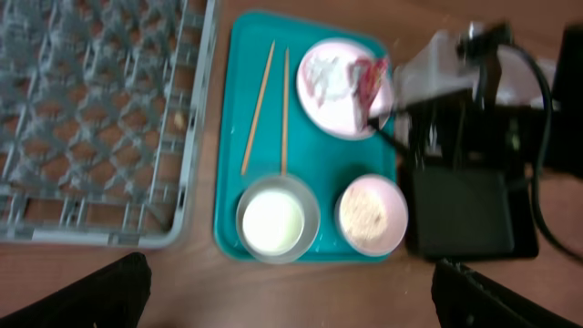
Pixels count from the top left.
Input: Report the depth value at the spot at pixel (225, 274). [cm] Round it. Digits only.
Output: 42
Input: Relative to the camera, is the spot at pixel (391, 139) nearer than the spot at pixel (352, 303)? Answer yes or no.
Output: yes
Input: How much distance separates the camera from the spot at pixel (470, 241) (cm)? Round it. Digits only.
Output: 56
